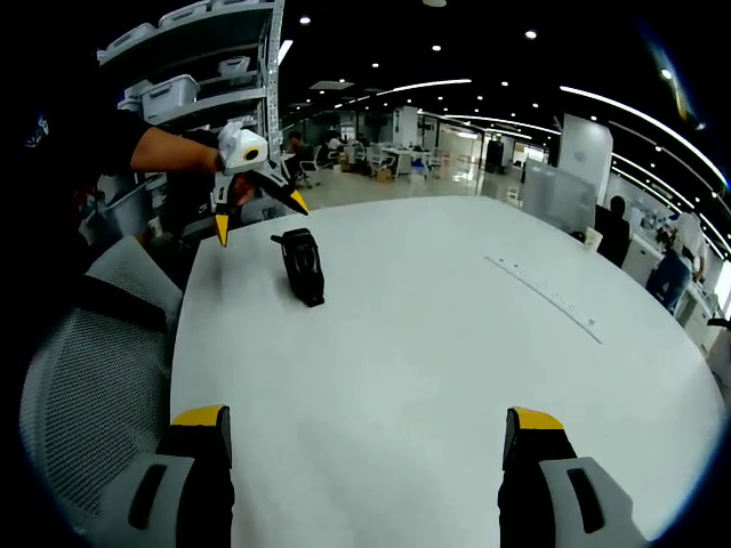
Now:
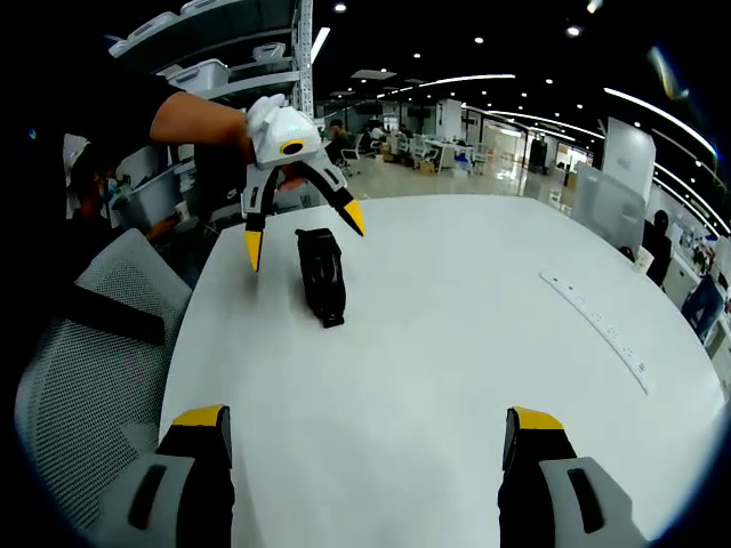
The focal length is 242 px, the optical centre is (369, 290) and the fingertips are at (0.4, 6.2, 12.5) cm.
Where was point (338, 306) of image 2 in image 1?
[318, 289]
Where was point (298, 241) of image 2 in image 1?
[279, 241]
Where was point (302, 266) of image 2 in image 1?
[285, 259]
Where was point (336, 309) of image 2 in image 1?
[317, 292]
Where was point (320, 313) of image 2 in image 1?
[303, 297]
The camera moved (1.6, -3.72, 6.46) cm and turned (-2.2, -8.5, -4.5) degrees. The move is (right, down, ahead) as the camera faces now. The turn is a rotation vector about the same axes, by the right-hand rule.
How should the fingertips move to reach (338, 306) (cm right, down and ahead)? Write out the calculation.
Same point in image 1: (318, 289)
Lens distortion: small
Corrected for the turn = (318, 289) rotated by (2.2, 8.5, 4.5) degrees = (355, 277)
Parallax in y = 277 - 306 = -29 px
Pixels from centre = 277 - 290 = -13 px
Depth = (focal length · move down - pixels from centre · move ahead) / parallax = (242 · (-3.72) - (-13) · 6.46) / (-29) = (-900.24 - (-83.98)) / (-29) = -816.26 / (-29) = 28.1 cm
Right of the camera = (x - centre x) · depth / focal length = (338 - 369) · 28.1 / 242 = -3.6 cm
Down from the camera = (y - centre y) · depth / focal length = (306 - 290) · 28.1 / 242 = 1.9 cm
Offset = (right, down, depth) - fingertips = (-3.6, 1.9, 28.1) - (0.4, 6.2, 12.5) = (-4.0, -4.3, 15.6) cm
Between the fingers? no
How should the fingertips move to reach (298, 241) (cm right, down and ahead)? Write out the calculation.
Same point in image 1: (279, 241)
Lens distortion: too large to triangulate
Estimated depth ≈ 29.0 cm
Right of the camera ≈ -8.8 cm
Down from the camera ≈ -6.2 cm
Offset = (right, down, depth) - fingertips = (-8.8, -6.2, 29.0) - (0.4, 6.2, 12.5) = (-9.2, -12.4, 16.5) cm
Between the fingers? no
